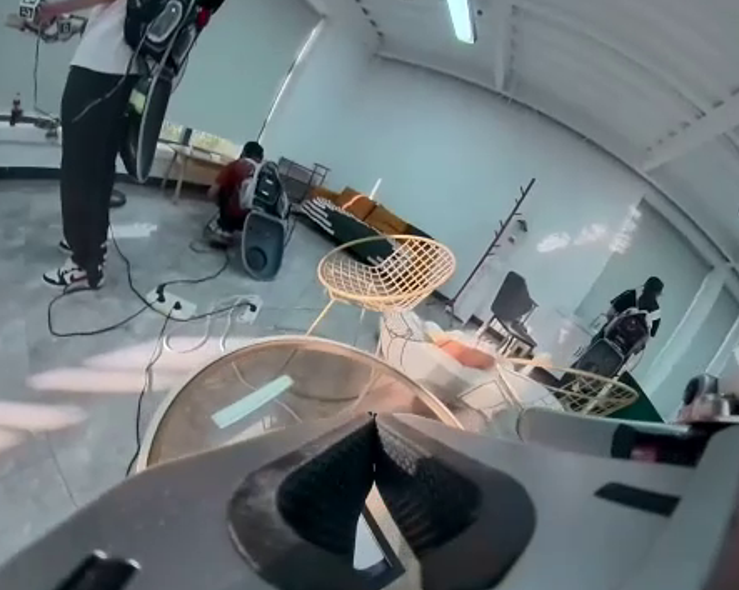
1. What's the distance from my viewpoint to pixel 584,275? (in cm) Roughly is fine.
approximately 234 cm
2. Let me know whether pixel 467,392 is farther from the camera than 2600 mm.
no
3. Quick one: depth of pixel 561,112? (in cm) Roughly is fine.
approximately 199 cm
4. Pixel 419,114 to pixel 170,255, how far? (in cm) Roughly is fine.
approximately 315 cm
